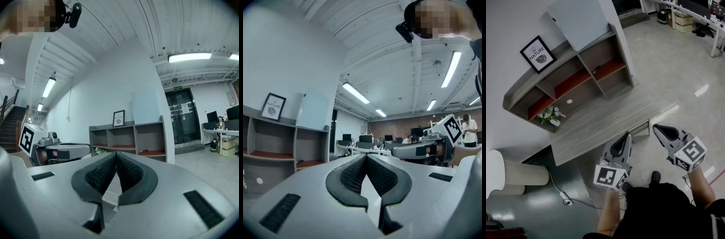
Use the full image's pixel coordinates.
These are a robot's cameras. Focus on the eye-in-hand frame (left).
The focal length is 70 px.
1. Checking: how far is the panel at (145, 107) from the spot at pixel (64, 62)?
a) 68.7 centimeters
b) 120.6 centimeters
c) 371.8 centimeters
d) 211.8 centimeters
d) 211.8 centimeters
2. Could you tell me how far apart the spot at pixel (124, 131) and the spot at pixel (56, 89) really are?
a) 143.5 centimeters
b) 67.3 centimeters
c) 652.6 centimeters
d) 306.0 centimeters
d) 306.0 centimeters
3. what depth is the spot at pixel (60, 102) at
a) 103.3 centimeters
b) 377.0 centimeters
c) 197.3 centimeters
c) 197.3 centimeters
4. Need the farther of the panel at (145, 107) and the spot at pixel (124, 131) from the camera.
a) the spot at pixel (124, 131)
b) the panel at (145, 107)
a) the spot at pixel (124, 131)
